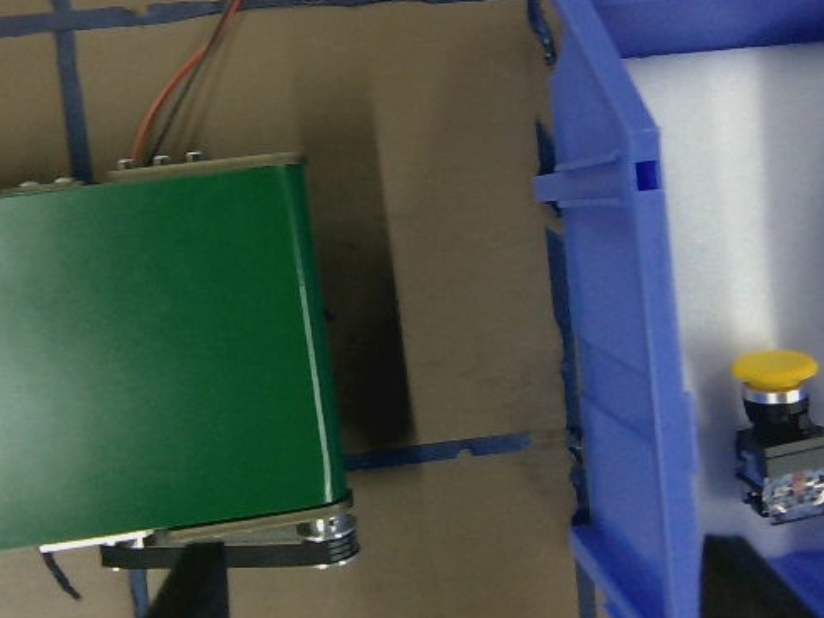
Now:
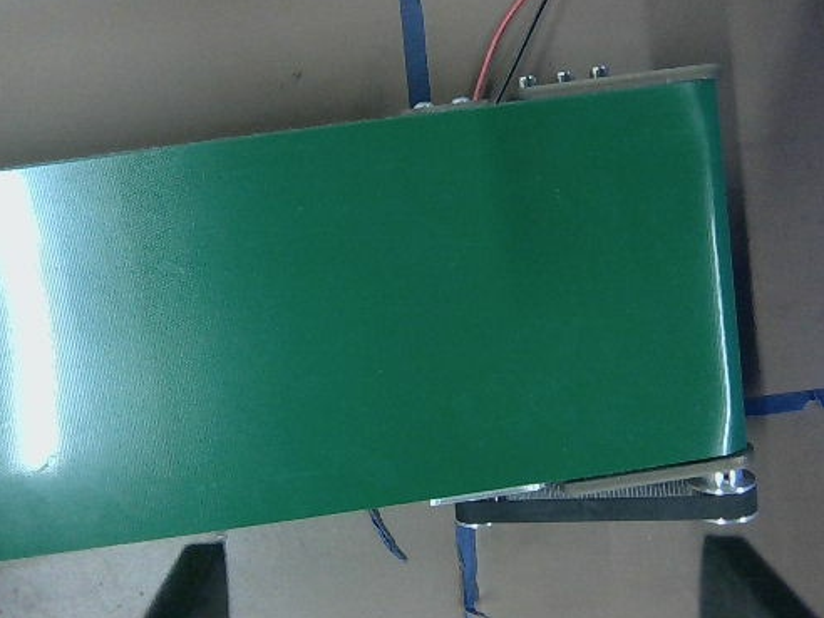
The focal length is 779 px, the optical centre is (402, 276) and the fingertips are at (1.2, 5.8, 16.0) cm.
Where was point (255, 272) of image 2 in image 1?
out of view
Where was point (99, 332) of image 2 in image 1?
out of view
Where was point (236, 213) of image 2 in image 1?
out of view
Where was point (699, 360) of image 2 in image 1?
[294, 417]
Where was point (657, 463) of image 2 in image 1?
[256, 511]
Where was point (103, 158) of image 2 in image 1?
out of view
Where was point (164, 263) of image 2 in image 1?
out of view
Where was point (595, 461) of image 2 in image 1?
[194, 510]
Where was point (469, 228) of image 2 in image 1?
[63, 298]
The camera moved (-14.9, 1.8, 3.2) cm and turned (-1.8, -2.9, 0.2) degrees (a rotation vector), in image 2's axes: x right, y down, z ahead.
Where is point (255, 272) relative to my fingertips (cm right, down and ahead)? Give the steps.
In image 1: out of view, so can't triangulate
Depth by eye ~ 29.7 cm
Right of the camera = (x - centre x) * depth / focal length = (255 - 402) * 29.7 / 779 = -5.6 cm
Down from the camera = (y - centre y) * depth / focal length = (272 - 276) * 29.7 / 779 = -0.2 cm
Offset = (right, down, depth) - fingertips = (-5.6, -0.2, 29.7) - (1.2, 5.8, 16.0) = (-6.8, -6.0, 13.7) cm
Would closing now pinch that exact spot? no
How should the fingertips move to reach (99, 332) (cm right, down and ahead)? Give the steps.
In image 1: out of view, so can't triangulate
Depth by eye ~ 29.7 cm
Right of the camera = (x - centre x) * depth / focal length = (99 - 402) * 29.7 / 779 = -11.6 cm
Down from the camera = (y - centre y) * depth / focal length = (332 - 276) * 29.7 / 779 = 2.1 cm
Offset = (right, down, depth) - fingertips = (-11.6, 2.1, 29.7) - (1.2, 5.8, 16.0) = (-12.8, -3.7, 13.7) cm
Would closing now pinch that exact spot? no
